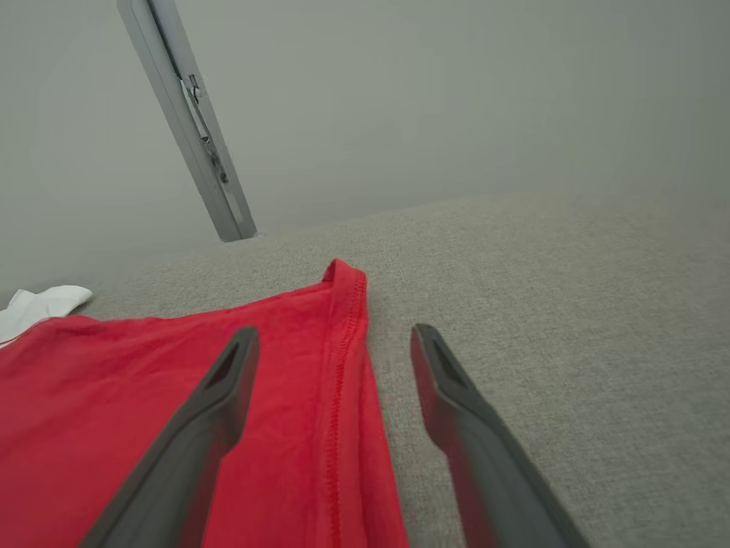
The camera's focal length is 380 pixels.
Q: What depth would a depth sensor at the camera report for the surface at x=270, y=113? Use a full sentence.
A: The distance between the lens and the surface at x=270, y=113 is 58.0 cm.
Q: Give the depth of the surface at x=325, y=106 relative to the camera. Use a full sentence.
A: In this image, the depth of the surface at x=325, y=106 is roughly 57.8 cm.
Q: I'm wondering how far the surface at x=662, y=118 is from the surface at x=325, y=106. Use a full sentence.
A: As the crow flies, the surface at x=325, y=106 to the surface at x=662, y=118 is 49.7 cm.
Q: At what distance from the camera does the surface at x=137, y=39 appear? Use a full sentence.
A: The camera's distance to the surface at x=137, y=39 comes out to 51.1 cm.
